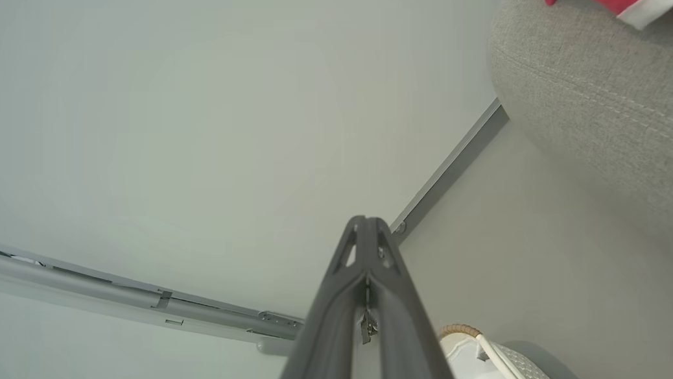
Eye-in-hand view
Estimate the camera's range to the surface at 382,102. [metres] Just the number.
0.614
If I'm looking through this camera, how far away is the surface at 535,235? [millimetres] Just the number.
522
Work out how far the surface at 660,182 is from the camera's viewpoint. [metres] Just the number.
0.162
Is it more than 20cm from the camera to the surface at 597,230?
yes
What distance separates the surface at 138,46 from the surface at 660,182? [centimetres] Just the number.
64.8
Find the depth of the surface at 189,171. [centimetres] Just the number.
64.7
